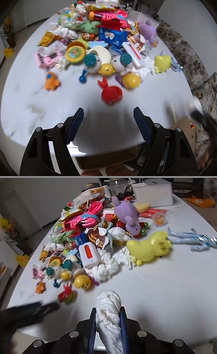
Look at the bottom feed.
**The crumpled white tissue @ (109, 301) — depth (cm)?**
11.2 cm

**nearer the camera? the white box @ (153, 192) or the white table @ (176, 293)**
The white table

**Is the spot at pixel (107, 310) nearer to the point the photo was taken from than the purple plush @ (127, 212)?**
Yes

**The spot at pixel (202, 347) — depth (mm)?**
114 mm

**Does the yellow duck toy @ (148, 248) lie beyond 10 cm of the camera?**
Yes

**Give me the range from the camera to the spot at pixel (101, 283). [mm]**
270 mm

